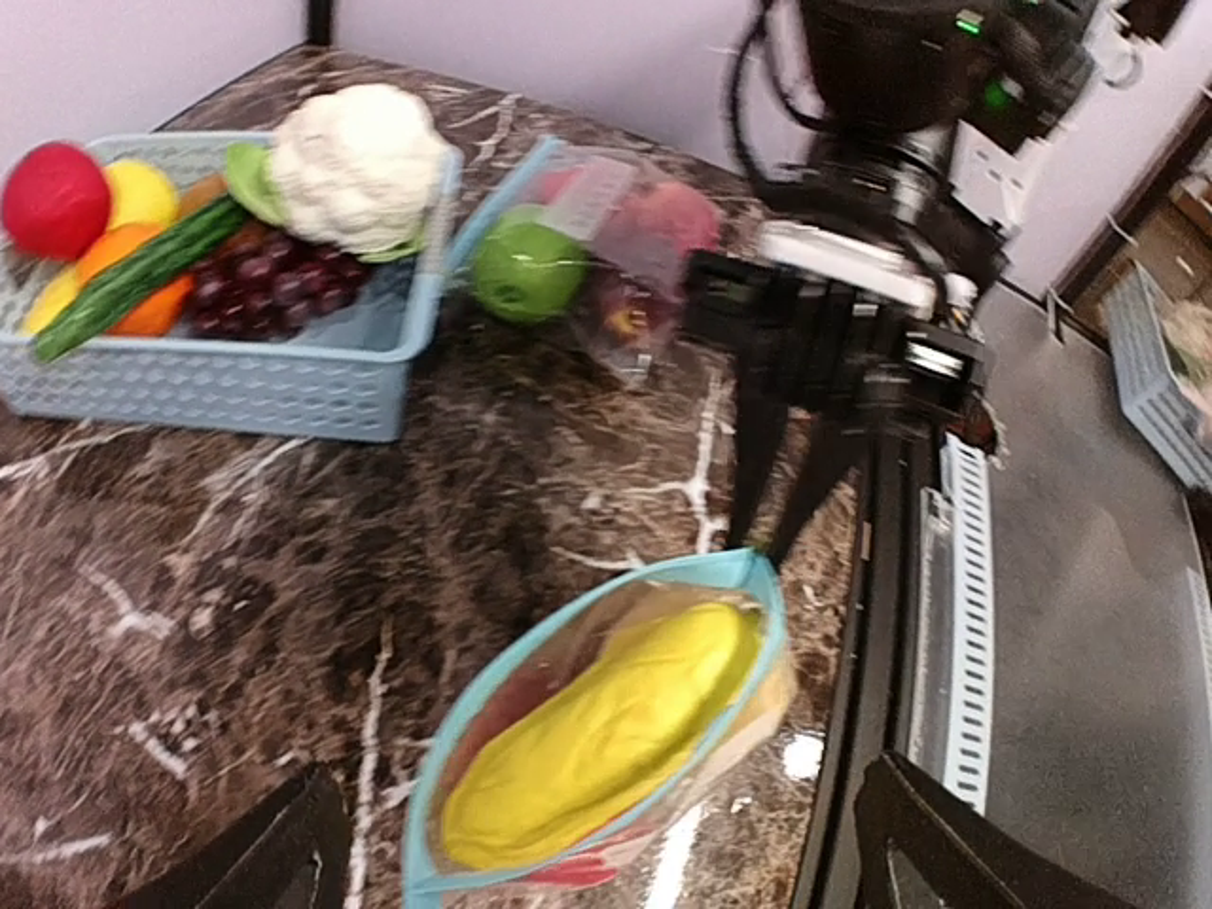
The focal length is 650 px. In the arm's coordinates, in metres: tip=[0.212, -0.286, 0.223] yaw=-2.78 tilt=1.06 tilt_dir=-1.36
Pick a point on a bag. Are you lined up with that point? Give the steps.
Bag: at (606, 748)
Spot straight below the gripper: (522, 828)
Offset right in the picture ~ 0.021 m
Offset up in the picture ~ 0.023 m
Picture right, in the arm's axes = (cos(yaw), sin(yaw)) = (cos(-2.78), sin(-2.78)) = (-0.935, -0.354)
Picture up, in the arm's axes = (-sin(yaw), cos(yaw)) = (0.354, -0.935)
Move = offset right * picture right + offset up * picture up = 0.021 * (-0.935, -0.354) + 0.023 * (0.354, -0.935) = (-0.011, -0.029) m
Target = tip + move = (0.212, -0.286) + (-0.011, -0.029) = (0.201, -0.315) m
Length of the move = sqrt((-0.011)**2 + (-0.029)**2) = 0.031 m
Lined up (within 0.02 m)? 0.031 >= 0.02, so no
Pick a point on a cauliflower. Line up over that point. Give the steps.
Cauliflower: at (362, 160)
Spot straight below the gripper: (522, 828)
Offset right in the picture ~ -0.111 m
Offset up in the picture ~ 0.315 m
Picture right, in the arm's axes = (cos(yaw), sin(yaw)) = (cos(-2.78), sin(-2.78)) = (-0.935, -0.354)
Picture up, in the arm's axes = (-sin(yaw), cos(yaw)) = (0.354, -0.935)
Move = offset right * picture right + offset up * picture up = -0.111 * (-0.935, -0.354) + 0.315 * (0.354, -0.935) = (0.215, -0.255) m
Target = tip + move = (0.212, -0.286) + (0.215, -0.255) = (0.427, -0.541) m
Length of the move = sqrt(0.215**2 + (-0.255)**2) = 0.334 m
Lined up already (within 0.02 m)? 0.334 >= 0.02, so no
